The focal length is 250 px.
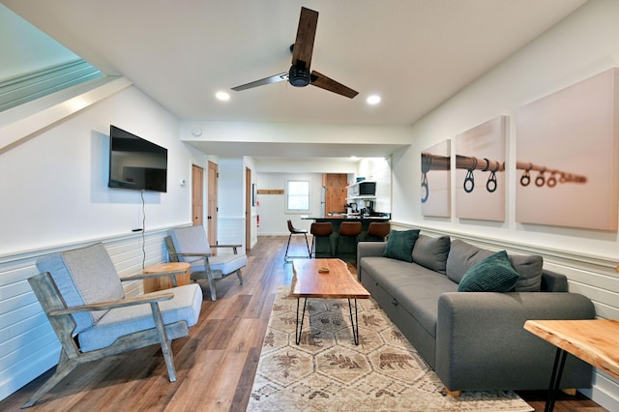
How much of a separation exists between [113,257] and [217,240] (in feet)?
11.2

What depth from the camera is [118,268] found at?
8.68 feet

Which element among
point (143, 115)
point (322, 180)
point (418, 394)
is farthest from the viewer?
point (322, 180)

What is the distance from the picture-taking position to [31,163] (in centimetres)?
182

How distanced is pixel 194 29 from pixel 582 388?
373cm

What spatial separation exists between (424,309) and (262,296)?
212 cm

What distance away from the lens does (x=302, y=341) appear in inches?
86.9

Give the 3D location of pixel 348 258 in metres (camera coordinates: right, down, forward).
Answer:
(0.85, 1.14, 5.36)

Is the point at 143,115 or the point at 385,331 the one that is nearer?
the point at 385,331

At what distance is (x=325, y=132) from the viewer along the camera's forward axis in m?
4.15

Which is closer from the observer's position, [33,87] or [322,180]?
[33,87]

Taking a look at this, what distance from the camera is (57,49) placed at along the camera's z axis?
2.41 meters

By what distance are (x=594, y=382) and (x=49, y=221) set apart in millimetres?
4015

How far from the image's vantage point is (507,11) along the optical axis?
1.73 metres

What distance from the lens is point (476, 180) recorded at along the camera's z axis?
265 cm

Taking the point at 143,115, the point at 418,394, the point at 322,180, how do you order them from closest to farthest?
the point at 418,394
the point at 143,115
the point at 322,180

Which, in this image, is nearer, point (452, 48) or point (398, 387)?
point (398, 387)

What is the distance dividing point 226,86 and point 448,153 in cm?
284

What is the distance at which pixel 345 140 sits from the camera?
419 centimetres

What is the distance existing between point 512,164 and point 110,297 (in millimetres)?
3581

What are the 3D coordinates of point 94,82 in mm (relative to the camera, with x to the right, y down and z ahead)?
(-2127, -1219, 2447)

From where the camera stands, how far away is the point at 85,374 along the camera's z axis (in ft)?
5.98

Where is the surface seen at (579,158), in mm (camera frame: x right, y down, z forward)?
(1818, -322, 1665)
